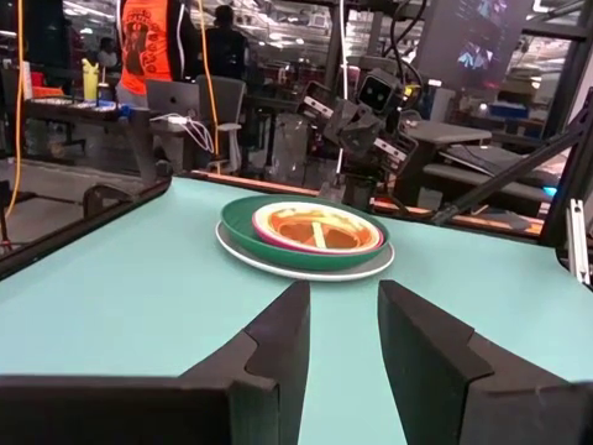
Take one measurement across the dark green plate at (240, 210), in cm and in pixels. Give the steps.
Real size ≈ 23.8 cm
Edges: (222, 222), (388, 243)
Size in the image = √((388 − 222)² + (243 − 222)²) = 167 px
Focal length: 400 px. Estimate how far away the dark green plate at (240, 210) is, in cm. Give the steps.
Distance = focal length × real size ÷ size in the image = 400 × 23.8 ÷ 167 = 57.0 cm
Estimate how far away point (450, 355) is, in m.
0.065
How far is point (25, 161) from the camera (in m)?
3.608
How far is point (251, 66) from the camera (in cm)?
354.6
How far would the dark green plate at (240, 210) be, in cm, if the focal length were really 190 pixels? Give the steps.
Distance = focal length × real size ÷ size in the image = 190 × 23.8 ÷ 167 = 27.1 cm
